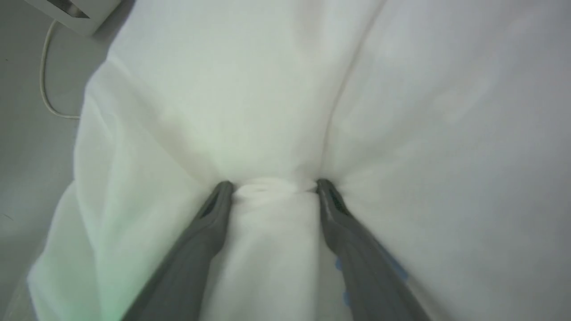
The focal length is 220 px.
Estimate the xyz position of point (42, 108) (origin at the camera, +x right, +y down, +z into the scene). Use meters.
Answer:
(-0.598, -0.155, 0.504)

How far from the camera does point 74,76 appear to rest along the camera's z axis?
20.16 inches

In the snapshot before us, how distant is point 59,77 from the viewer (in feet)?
1.68

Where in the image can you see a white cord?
(43, 88)

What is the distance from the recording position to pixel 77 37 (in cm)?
51.9

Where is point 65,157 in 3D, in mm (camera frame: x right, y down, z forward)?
(-523, -31, 497)

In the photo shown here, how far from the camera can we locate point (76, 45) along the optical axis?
518mm

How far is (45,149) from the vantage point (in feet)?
1.63

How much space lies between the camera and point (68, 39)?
518mm

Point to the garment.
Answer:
(401, 133)

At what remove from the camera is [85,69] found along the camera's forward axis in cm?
51.4

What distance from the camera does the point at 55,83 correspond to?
0.51m
